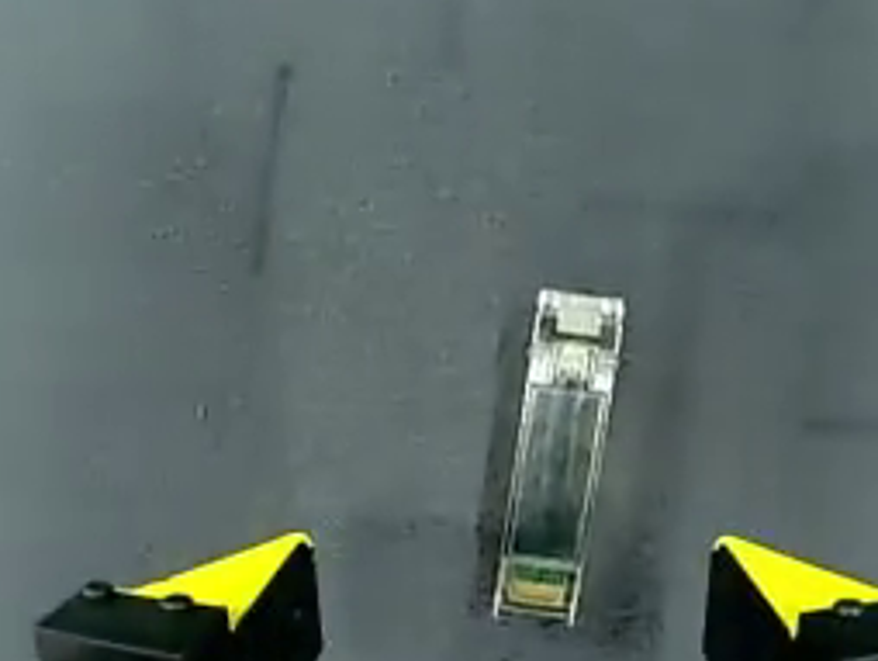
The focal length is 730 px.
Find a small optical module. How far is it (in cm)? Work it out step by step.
Location: (554, 458)
Opposite edges: (514, 450), (603, 463)
Size in pixels = sqrt((603 - 514)^2 + (463 - 450)^2) = 90 px
True size ≈ 1.5 cm
Depth = focal length * true size / size in pixels = 730 * 1.5 / 90 = 12.2 cm
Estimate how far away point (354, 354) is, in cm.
12.5
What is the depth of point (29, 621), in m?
0.12
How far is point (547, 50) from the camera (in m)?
0.13
